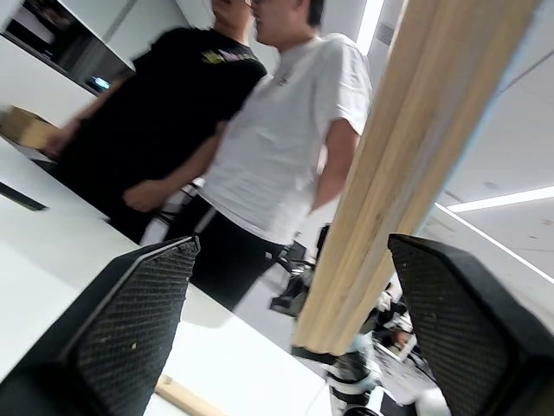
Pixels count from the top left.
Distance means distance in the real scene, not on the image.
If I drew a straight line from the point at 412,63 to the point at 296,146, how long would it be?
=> About 62.3 cm
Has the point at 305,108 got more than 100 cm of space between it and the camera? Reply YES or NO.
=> NO
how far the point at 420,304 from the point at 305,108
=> About 73.2 cm
